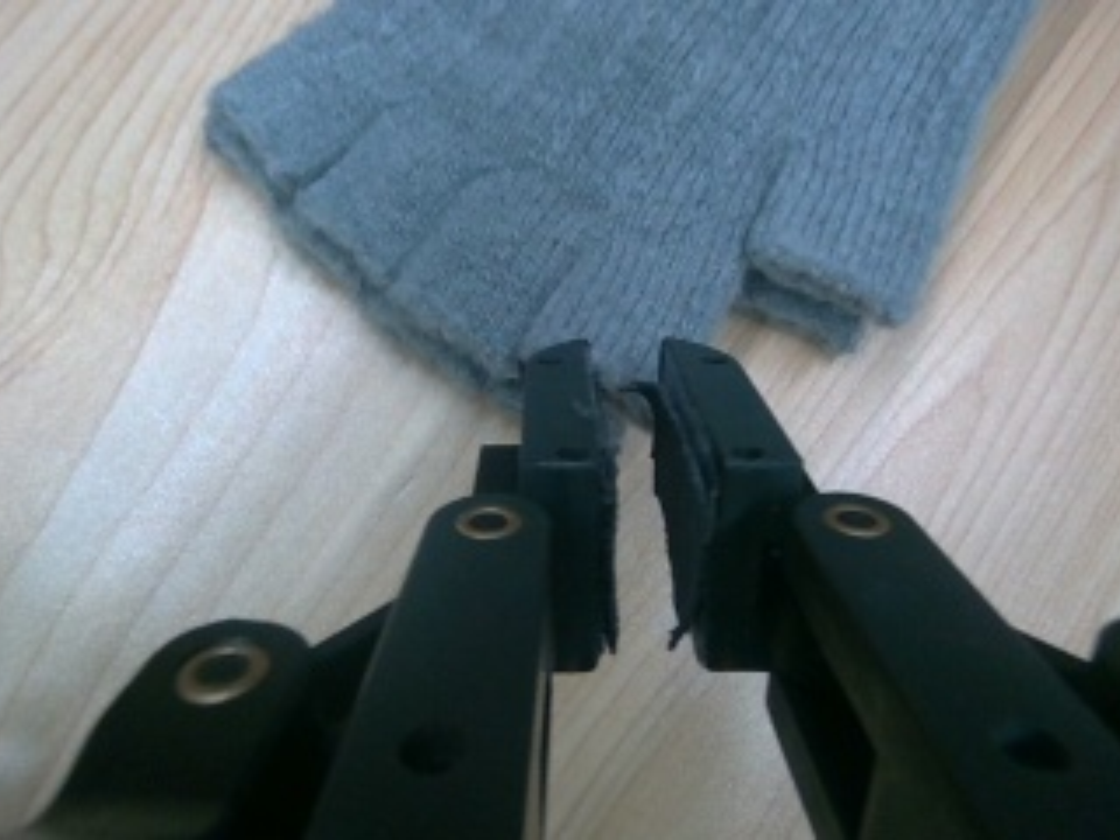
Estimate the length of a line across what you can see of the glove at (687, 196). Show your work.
Physical size ≈ 11.4 cm
Edge pixels: (274, 196), (950, 196)
Apparent size = 950 - 274 = 676 px
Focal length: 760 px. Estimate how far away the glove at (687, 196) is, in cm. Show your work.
Depth = focal length * physical size / apparent size = 760 * 11.4 / 676 = 12.8 cm
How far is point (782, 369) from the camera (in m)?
0.14
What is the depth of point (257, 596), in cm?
12.2
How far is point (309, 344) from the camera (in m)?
0.13
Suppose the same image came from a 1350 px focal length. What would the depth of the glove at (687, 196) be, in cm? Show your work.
Depth = focal length * physical size / apparent size = 1350 * 11.4 / 676 = 22.8 cm
